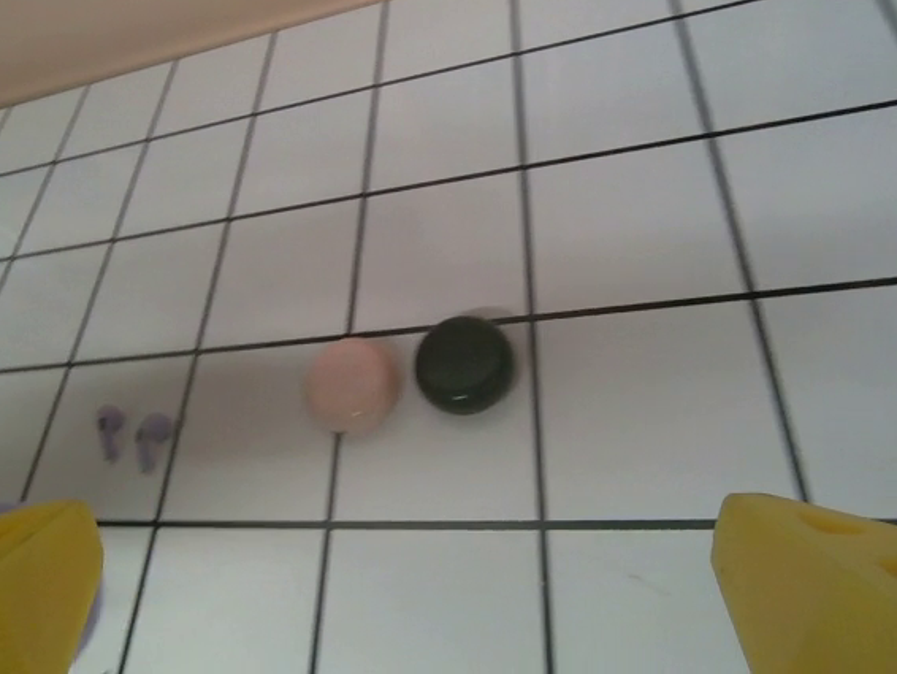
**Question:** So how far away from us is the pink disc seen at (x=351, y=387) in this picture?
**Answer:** 30.7 cm

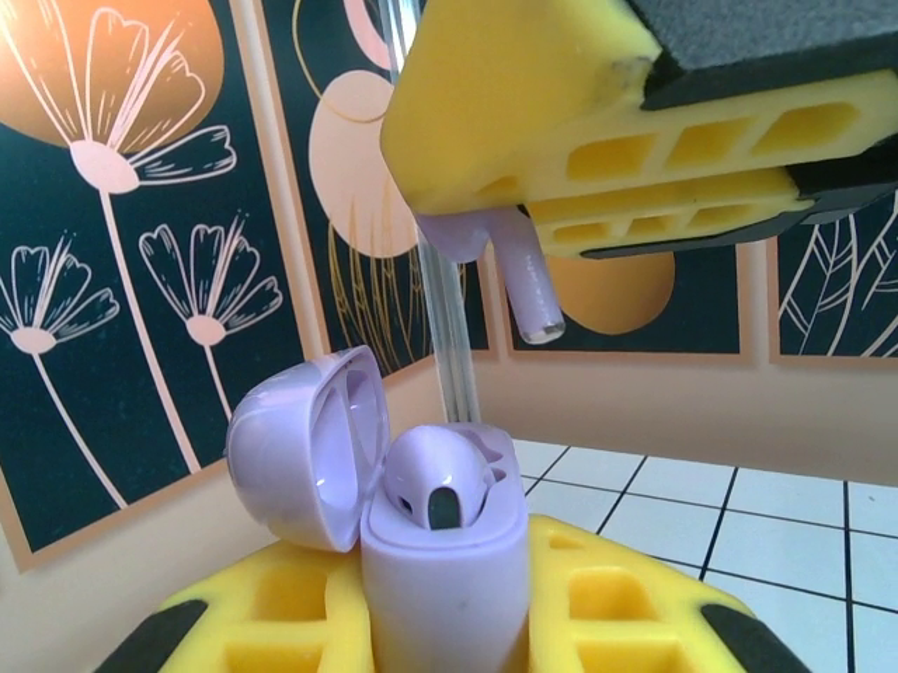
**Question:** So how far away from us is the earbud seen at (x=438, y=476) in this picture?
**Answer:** 6.2 cm

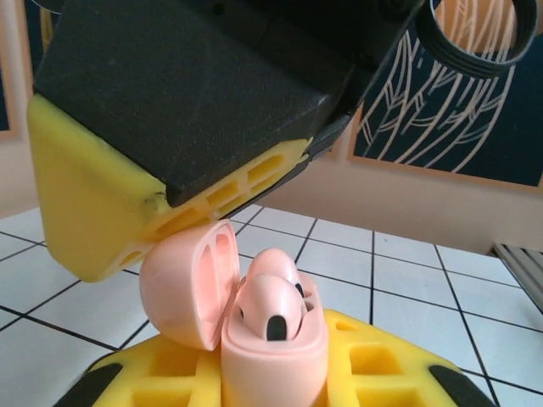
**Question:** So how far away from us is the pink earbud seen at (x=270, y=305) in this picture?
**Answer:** 6.0 cm

